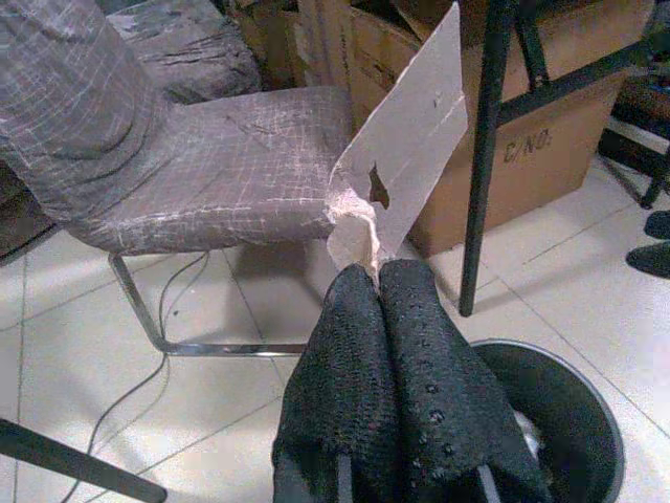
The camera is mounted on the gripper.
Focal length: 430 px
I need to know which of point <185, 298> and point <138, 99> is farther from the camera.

Point <185, 298>.

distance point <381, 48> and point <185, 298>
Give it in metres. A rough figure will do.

0.70 metres.

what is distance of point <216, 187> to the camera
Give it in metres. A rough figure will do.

0.65 metres.

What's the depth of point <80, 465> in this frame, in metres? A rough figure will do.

0.56 metres.

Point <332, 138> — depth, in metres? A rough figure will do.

0.71 metres.

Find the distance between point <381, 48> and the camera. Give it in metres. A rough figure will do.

0.80 metres.

